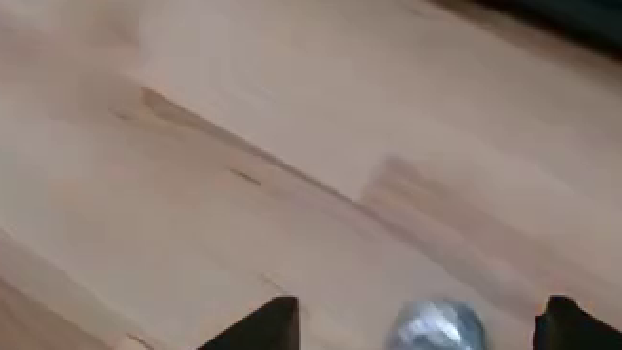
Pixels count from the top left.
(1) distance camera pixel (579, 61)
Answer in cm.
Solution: Approx. 23 centimetres
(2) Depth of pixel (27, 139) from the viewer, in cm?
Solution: Approx. 30 centimetres
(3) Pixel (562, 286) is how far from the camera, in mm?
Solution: Approx. 210 millimetres
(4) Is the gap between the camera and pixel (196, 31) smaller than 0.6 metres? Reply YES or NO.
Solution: YES
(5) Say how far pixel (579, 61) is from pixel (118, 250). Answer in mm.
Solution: Approx. 201 millimetres
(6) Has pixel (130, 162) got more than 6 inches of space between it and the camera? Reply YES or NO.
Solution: YES
